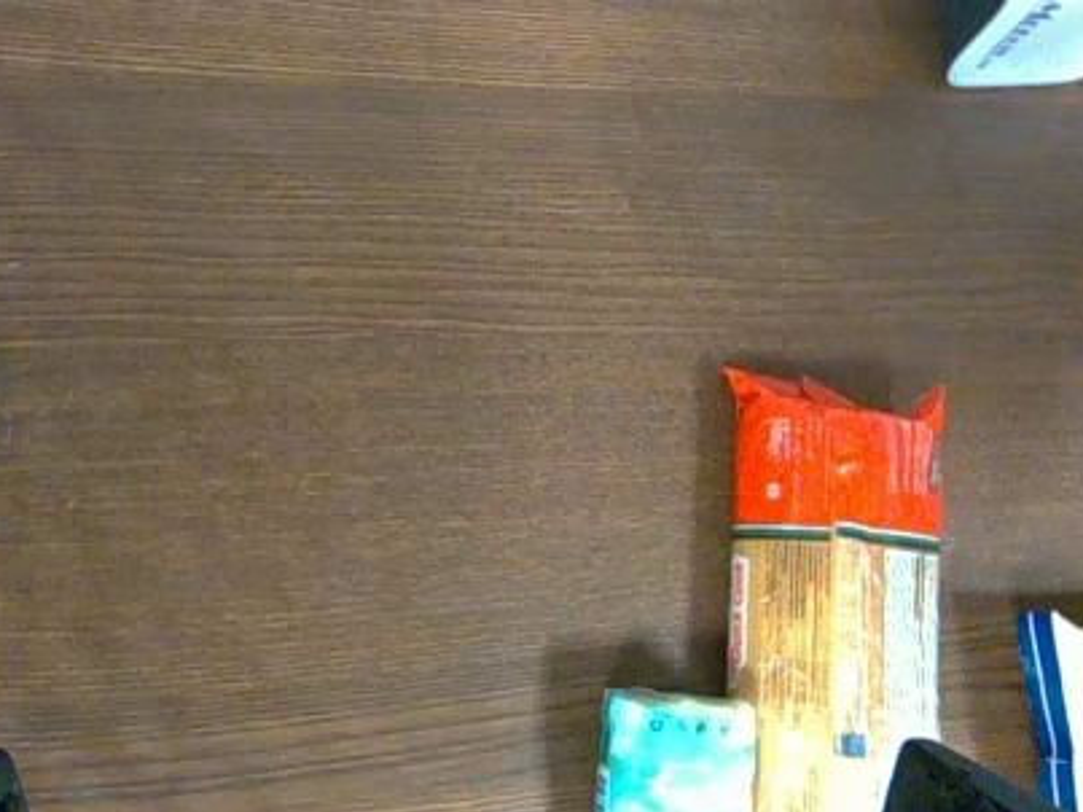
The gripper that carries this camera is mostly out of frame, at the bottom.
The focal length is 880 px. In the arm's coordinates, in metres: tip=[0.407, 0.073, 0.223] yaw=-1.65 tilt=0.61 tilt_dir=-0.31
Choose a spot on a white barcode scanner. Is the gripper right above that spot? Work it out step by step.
White barcode scanner: at (1017, 41)
Where the gripper would land: (357, 657)
Gap right in the picture ~ 0.271 m
Gap up in the picture ~ 0.261 m
Picture right, in the arm's axes = (cos(yaw), sin(yaw)) = (cos(-1.65), sin(-1.65)) = (-0.079, -0.997)
Picture up, in the arm's axes = (-sin(yaw), cos(yaw)) = (0.997, -0.079)
Move = gap right * picture right + gap up * picture up = 0.271 * (-0.079, -0.997) + 0.261 * (0.997, -0.079) = (0.239, -0.291) m
Goal = tip + move = (0.407, 0.073) + (0.239, -0.291) = (0.646, -0.218) m
Distance to move = sqrt(0.239**2 + (-0.291)**2) = 0.377 m
Lined up (within 0.02 m)? 0.377 >= 0.02, so no
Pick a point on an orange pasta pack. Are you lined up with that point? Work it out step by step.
Orange pasta pack: at (839, 479)
Where the gripper would land: (357, 657)
Gap right in the picture ~ 0.179 m
Gap up in the picture ~ 0.069 m
Picture right, in the arm's axes = (cos(yaw), sin(yaw)) = (cos(-1.65), sin(-1.65)) = (-0.079, -0.997)
Picture up, in the arm's axes = (-sin(yaw), cos(yaw)) = (0.997, -0.079)
Move = gap right * picture right + gap up * picture up = 0.179 * (-0.079, -0.997) + 0.069 * (0.997, -0.079) = (0.055, -0.184) m
Goal = tip + move = (0.407, 0.073) + (0.055, -0.184) = (0.462, -0.111) m
Distance to move = sqrt(0.055**2 + (-0.184)**2) = 0.192 m
Lined up (within 0.02 m)? 0.192 >= 0.02, so no
